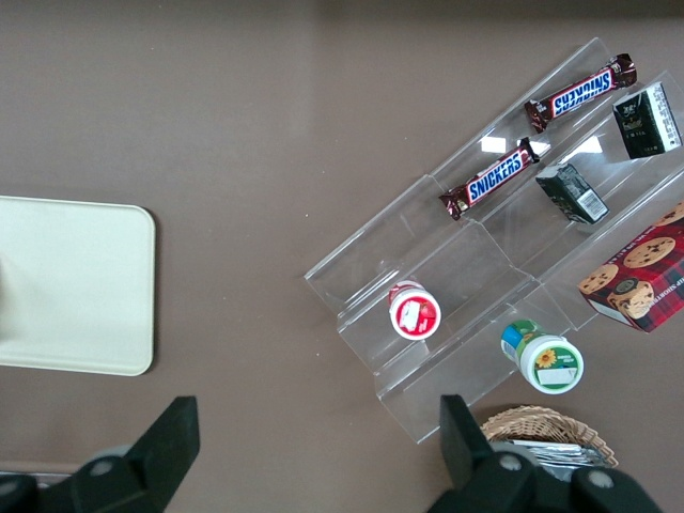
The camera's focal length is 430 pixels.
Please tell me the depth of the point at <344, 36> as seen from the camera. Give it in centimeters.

56.8 centimeters.

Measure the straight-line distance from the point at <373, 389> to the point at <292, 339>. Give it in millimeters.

140 millimeters.

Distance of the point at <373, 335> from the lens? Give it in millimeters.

578 millimeters.

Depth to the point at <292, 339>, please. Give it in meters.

0.620 meters.

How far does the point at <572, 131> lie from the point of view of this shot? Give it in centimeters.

56.2 centimeters.

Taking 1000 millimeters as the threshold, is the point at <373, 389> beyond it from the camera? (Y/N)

N.

